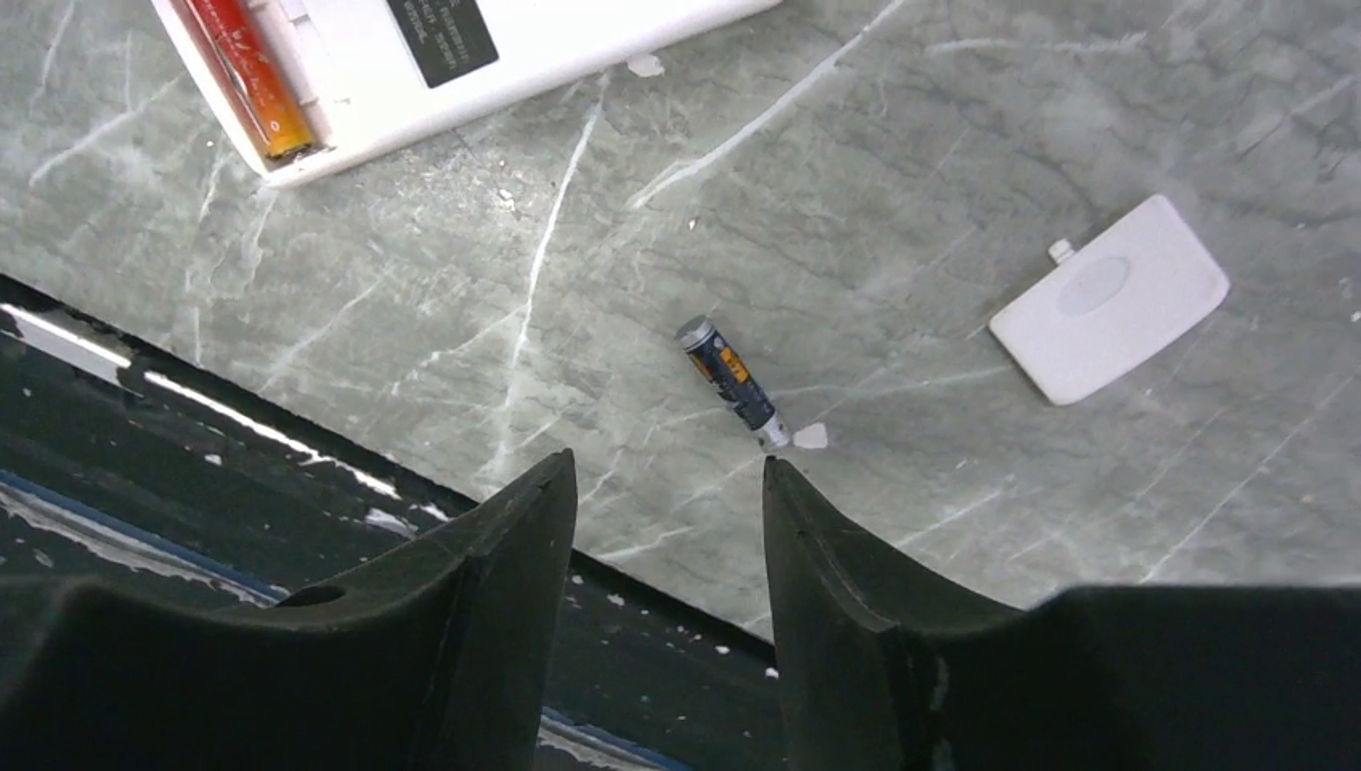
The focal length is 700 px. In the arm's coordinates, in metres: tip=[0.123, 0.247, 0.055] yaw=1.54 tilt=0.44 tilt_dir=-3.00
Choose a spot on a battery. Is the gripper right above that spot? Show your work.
Battery: pixel (716, 360)
Going straight down, the gripper lands at: (686, 378)
Error right in the picture ≈ 0.008 m
Error up in the picture ≈ 0.008 m
Picture right, in the arm's axes = (cos(yaw), sin(yaw)) = (cos(1.54), sin(1.54)) = (0.031, 1.000)
Picture up, in the arm's axes = (-sin(yaw), cos(yaw)) = (-1.000, 0.031)
Move = error right × picture right + error up × picture up = 0.008 × (0.031, 1.000) + 0.008 × (-1.000, 0.031) = (-0.008, 0.008) m
Goal = tip + move = (0.123, 0.247) + (-0.008, 0.008) = (0.115, 0.255) m
Length of the move = √((-0.008)² + 0.008²) = 0.011 m
Lined up (within 0.02 m)? 0.011 < 0.02, so yes
